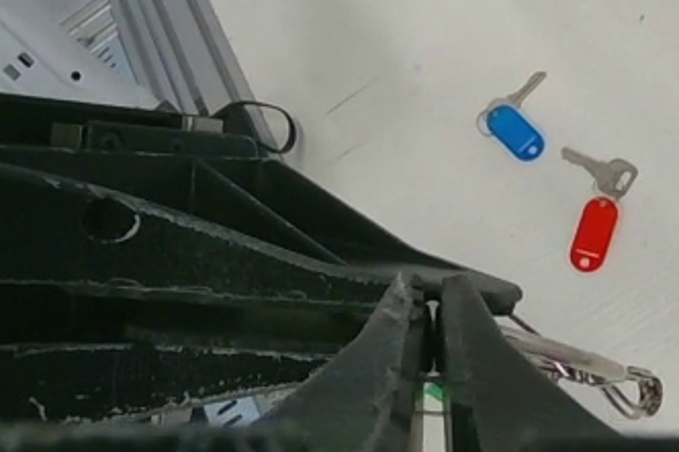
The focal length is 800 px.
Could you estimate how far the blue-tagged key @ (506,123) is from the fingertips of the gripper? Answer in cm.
Something like 40.5 cm.
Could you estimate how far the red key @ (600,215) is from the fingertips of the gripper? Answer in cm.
Something like 36.2 cm.
